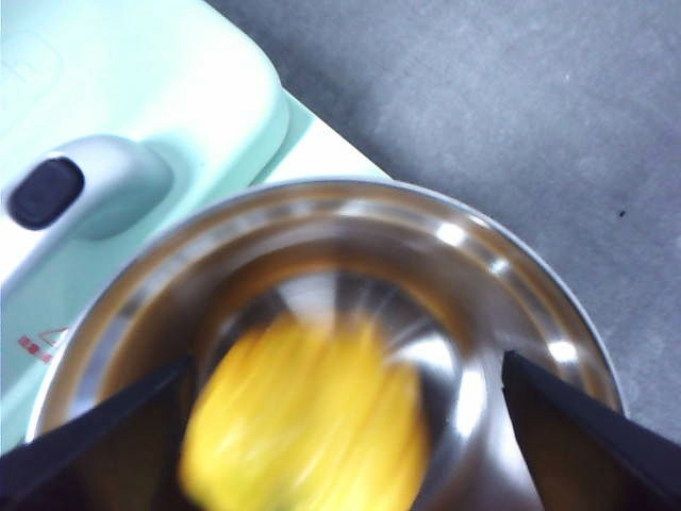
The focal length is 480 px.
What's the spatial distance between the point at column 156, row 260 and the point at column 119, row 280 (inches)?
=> 0.4 in
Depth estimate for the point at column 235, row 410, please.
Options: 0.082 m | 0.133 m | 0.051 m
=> 0.133 m
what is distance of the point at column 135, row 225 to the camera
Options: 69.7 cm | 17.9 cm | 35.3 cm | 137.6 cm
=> 17.9 cm
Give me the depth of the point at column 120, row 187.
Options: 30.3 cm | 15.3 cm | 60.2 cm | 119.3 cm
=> 15.3 cm
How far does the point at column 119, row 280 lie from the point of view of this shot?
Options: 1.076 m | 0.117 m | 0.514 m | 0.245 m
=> 0.117 m
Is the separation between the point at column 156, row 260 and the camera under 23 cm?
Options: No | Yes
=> Yes
